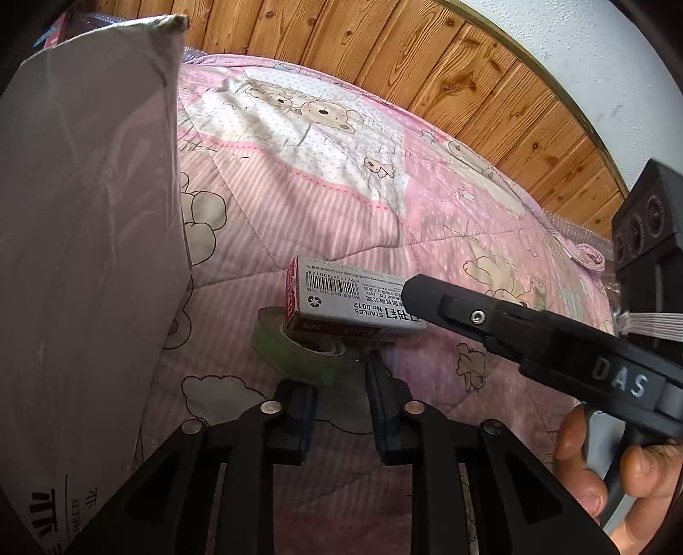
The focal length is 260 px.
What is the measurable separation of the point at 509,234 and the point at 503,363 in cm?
20.1

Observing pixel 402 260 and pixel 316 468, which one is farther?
pixel 402 260

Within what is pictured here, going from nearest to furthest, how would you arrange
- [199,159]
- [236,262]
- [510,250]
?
[236,262]
[199,159]
[510,250]

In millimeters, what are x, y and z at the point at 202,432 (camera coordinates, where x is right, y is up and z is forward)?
(-41, -43, 62)

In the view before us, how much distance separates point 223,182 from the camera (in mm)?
161

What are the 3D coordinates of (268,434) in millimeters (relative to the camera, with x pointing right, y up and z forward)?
(-22, -44, 69)

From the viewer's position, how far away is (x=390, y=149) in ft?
0.887

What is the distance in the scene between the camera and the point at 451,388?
15.1 cm

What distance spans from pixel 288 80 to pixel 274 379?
0.372 metres

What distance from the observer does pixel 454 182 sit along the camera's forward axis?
29.5cm

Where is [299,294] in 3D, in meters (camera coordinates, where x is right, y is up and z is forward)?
(-0.018, -0.002, 0.115)

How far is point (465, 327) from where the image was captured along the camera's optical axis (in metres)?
0.092

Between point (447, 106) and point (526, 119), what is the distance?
14.0cm

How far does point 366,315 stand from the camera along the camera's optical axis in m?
0.121

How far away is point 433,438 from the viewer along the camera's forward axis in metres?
0.062

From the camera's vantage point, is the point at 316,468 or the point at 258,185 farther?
the point at 258,185

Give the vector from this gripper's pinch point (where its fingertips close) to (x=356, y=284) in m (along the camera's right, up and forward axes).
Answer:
(0.008, 0.037, 0.002)

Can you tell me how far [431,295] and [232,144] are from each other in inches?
7.62

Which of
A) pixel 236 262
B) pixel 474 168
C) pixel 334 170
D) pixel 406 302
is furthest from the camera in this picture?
pixel 474 168

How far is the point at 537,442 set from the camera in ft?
0.511

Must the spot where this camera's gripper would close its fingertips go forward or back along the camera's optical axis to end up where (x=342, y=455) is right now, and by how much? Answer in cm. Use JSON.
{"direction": "back", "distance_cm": 2.1}

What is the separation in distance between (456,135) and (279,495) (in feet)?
1.585

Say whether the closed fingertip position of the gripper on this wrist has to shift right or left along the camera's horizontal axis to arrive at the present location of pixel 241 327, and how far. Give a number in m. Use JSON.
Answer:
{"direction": "left", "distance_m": 0.049}

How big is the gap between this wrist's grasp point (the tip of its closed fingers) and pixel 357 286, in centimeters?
3.7

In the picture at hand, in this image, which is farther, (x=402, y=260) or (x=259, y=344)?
(x=402, y=260)

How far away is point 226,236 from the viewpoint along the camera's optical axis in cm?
14.3

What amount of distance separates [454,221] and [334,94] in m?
0.241
